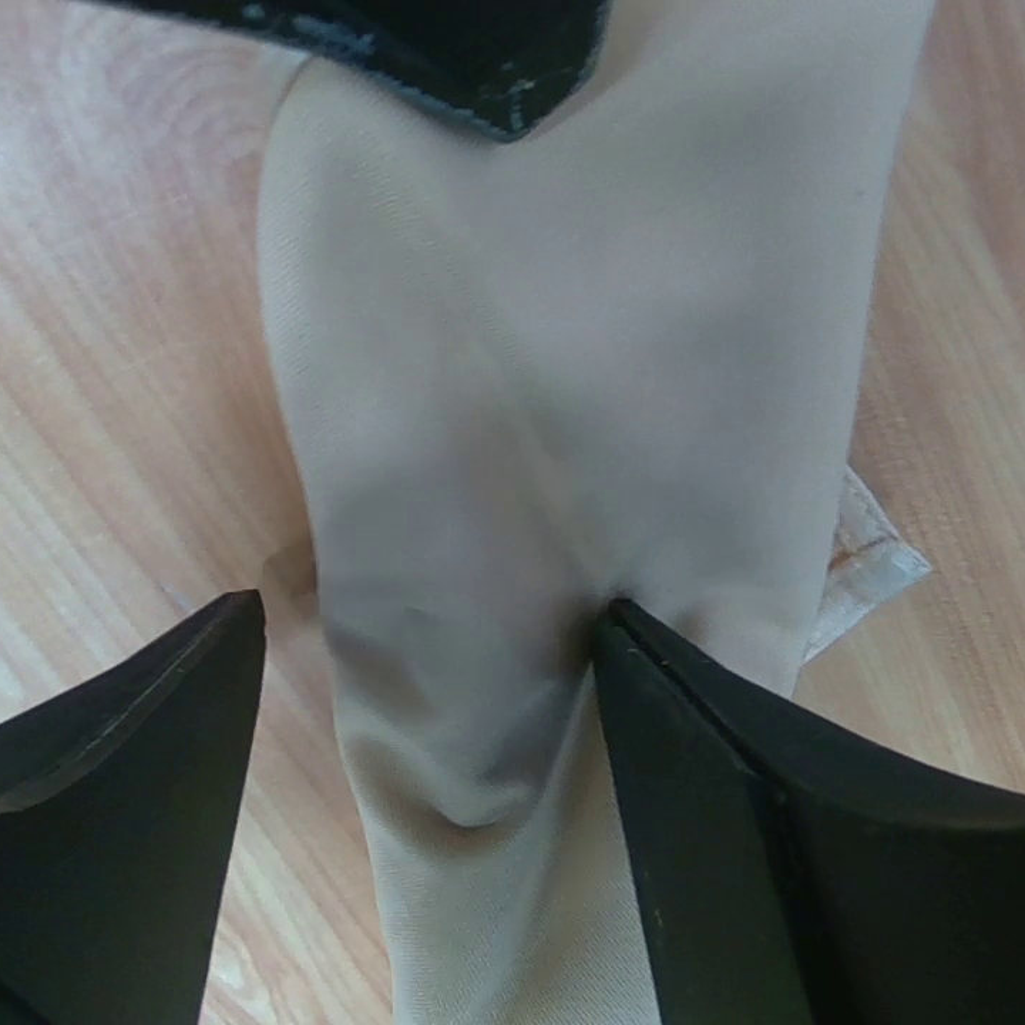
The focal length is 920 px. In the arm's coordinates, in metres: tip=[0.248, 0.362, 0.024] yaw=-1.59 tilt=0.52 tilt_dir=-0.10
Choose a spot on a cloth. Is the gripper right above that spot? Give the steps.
Cloth: pixel (564, 303)
Spot straight below the gripper: (432, 615)
Error right in the image ≈ 0.019 m
Error up in the image ≈ 0.050 m
Image right, in the arm's axes = (cos(yaw), sin(yaw)) = (cos(-1.59), sin(-1.59)) = (-0.019, -1.000)
Image up, in the arm's axes = (-sin(yaw), cos(yaw)) = (1.000, -0.019)
Move = error right * image right + error up * image up = 0.019 * (-0.019, -1.000) + 0.050 * (1.000, -0.019) = (0.050, -0.020) m
New position = tip + move = (0.248, 0.362) + (0.050, -0.020) = (0.298, 0.342) m
Distance to move = sqrt(0.050^2 + (-0.020)^2) = 0.054 m
Lined up (within 0.02 m)? 0.054 >= 0.02, so no
